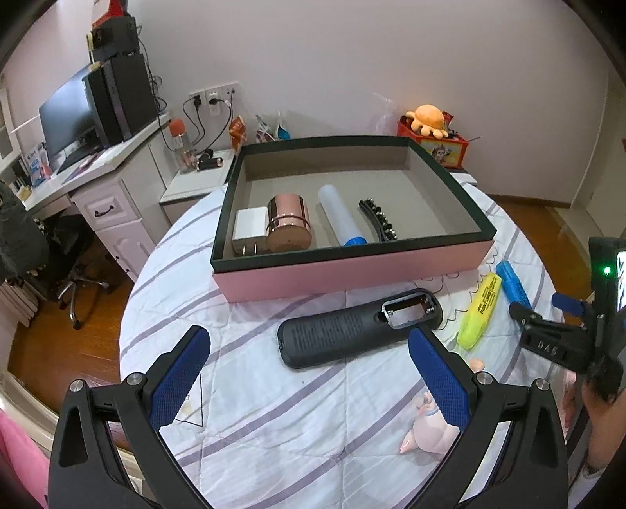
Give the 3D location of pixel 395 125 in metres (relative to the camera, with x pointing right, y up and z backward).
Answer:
(0.447, 0.669, -1.031)

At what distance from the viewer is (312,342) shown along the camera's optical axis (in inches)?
7.33

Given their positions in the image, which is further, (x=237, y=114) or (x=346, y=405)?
(x=237, y=114)

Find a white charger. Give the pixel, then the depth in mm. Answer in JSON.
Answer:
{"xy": [249, 229], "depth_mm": 253}

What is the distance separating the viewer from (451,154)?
3.111ft

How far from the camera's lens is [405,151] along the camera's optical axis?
0.355m

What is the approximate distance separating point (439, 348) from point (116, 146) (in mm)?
1087

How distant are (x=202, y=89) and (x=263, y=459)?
1.266m

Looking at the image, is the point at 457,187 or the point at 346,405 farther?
the point at 457,187

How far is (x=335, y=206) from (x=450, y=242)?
135mm

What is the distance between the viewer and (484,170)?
4.113ft

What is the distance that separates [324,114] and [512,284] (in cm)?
108.9

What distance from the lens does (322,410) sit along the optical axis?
15.6 cm

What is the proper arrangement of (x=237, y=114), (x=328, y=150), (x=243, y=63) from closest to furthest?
(x=328, y=150)
(x=243, y=63)
(x=237, y=114)

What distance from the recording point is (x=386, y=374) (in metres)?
0.173

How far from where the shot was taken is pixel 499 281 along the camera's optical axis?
0.207 meters

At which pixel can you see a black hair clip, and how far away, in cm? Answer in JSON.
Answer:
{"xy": [378, 219], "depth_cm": 26.7}

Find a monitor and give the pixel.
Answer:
(67,114)

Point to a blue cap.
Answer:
(355, 241)

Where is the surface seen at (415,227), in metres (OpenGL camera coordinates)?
(0.135, 0.038, -0.278)

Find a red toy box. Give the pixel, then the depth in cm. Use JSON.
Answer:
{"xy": [432, 139], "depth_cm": 89.5}

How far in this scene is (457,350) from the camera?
0.176 m

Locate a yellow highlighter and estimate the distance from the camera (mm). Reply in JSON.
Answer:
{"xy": [479, 311], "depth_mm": 184}
